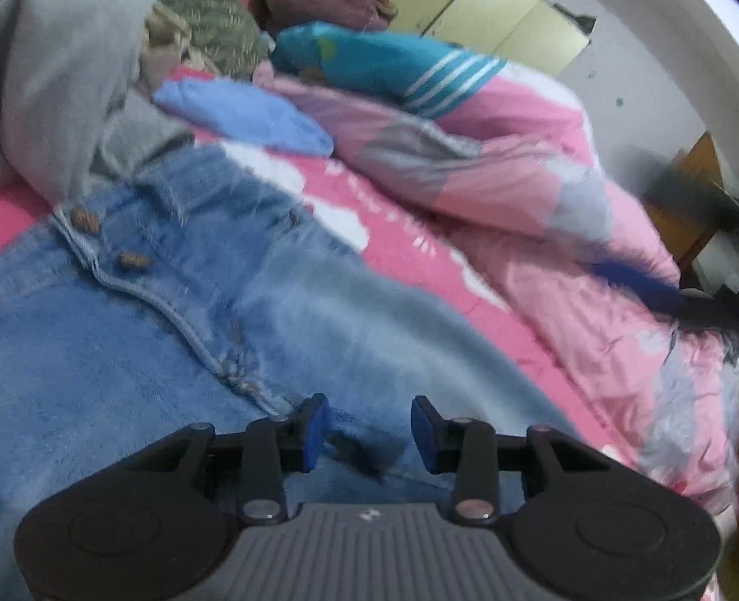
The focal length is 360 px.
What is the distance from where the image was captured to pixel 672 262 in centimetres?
66.8

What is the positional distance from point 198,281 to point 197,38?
1.868 feet

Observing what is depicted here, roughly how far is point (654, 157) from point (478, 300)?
246.9 centimetres

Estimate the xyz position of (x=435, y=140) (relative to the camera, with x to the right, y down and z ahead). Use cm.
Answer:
(9.2, -22.5, 46.8)

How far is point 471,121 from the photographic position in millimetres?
514

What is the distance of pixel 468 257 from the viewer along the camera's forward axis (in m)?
0.562

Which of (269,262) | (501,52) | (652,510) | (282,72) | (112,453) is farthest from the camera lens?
(501,52)

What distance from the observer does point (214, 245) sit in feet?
0.623

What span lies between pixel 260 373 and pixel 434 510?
0.344 feet

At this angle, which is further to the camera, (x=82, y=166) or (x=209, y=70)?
(x=209, y=70)

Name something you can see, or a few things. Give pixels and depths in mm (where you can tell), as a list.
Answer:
- pink bed sheet (405, 240): 429 mm
- pink quilt (535, 192): 476 mm
- grey garment (51, 85)

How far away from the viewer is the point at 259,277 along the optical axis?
0.195 metres

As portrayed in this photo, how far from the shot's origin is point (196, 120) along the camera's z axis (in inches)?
11.78

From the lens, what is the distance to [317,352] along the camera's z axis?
0.180 m

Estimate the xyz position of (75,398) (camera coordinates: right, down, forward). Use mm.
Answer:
(-94, 29, 84)

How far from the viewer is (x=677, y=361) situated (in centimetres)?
54.4

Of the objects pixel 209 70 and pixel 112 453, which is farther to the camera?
pixel 209 70

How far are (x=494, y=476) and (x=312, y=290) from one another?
0.167 meters
